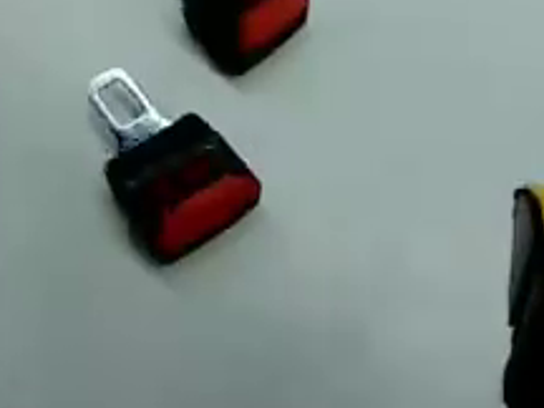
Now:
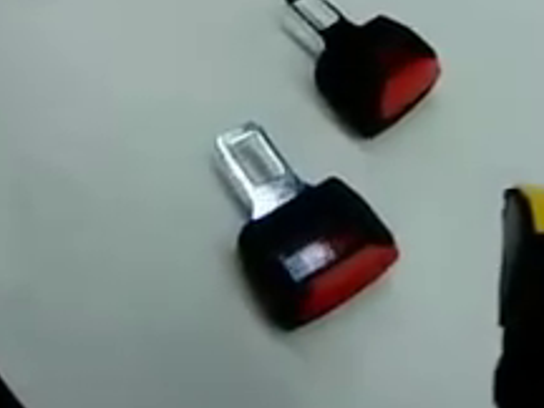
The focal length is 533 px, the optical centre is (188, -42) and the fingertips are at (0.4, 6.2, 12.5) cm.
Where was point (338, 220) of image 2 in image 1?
[198, 154]
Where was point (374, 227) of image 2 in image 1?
[230, 159]
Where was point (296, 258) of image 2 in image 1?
[156, 191]
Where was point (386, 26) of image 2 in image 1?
out of view
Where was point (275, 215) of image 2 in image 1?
[137, 152]
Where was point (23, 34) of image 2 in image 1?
out of view
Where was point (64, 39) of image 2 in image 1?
out of view
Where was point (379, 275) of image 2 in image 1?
[249, 208]
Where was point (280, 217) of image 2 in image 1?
[143, 154]
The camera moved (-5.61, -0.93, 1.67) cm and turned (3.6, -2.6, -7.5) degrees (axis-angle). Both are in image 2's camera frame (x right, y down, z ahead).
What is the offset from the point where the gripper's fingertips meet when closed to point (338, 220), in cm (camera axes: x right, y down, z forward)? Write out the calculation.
Match in image 1: (198, 154)
Lens distortion: too large to triangulate
Estimated depth ~ 17.6 cm
Right of the camera ~ 5.6 cm
Down from the camera ~ 9.8 cm
Offset = (right, down, depth) - fingertips = (5.6, 9.8, 17.6) - (0.4, 6.2, 12.5) = (5.2, 3.6, 5.1) cm
Between the fingers? no
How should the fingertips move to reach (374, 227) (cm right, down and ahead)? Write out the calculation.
Match in image 1: (230, 159)
Lens distortion: too large to triangulate
Estimated depth ~ 17.3 cm
Right of the camera ~ 7.0 cm
Down from the camera ~ 10.1 cm
Offset = (right, down, depth) - fingertips = (7.0, 10.1, 17.3) - (0.4, 6.2, 12.5) = (6.6, 3.9, 4.8) cm
Between the fingers? no
